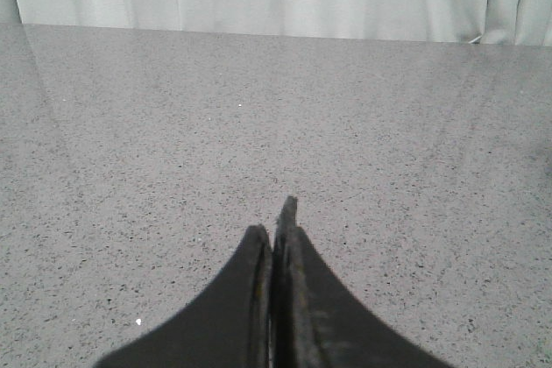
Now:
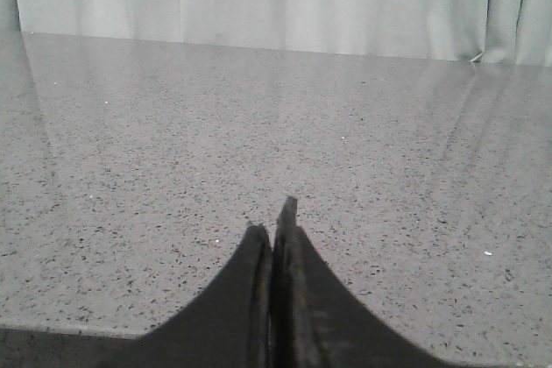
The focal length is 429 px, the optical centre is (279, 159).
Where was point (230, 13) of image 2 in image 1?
[228, 0]
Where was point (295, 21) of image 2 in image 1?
[294, 6]
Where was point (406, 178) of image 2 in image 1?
[391, 212]
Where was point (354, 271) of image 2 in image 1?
hidden
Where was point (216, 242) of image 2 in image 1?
hidden
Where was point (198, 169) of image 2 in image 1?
[204, 209]
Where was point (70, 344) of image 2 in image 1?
out of view
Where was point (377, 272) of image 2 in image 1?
hidden
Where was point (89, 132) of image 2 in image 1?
[103, 166]
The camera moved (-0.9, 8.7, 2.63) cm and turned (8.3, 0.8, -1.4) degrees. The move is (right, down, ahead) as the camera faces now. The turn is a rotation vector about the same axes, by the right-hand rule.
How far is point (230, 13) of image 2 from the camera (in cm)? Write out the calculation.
Match in image 1: (228, 0)
Lens distortion: small
Corrected for the turn = (228, 0) rotated by (-8.3, -0.8, 1.4) degrees = (227, 66)
Disparity in y = 66 − 13 = 53 px
Pixels from centre = 66 − 159 = -93 px
Depth = (focal length × move down − pixels from centre × move ahead) / disparity = (429 × 8.7 − (-93) × 2.63) / 53 = (3732.3 − (-244.59)) / 53 = 3976.89 / 53 = 75.0 cm
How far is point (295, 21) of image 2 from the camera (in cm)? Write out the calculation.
Match in image 1: (294, 6)
Lens distortion: small
Corrected for the turn = (294, 6) rotated by (-8.3, -0.8, 1.4) degrees = (290, 73)
Disparity in y = 73 − 21 = 52 px
Pixels from centre = 73 − 159 = -86 px
Depth = (focal length × move down − pixels from centre × move ahead) / disparity = (429 × 8.7 − (-86) × 2.63) / 52 = (3732.3 − (-226.18)) / 52 = 3958.48 / 52 = 76.1 cm
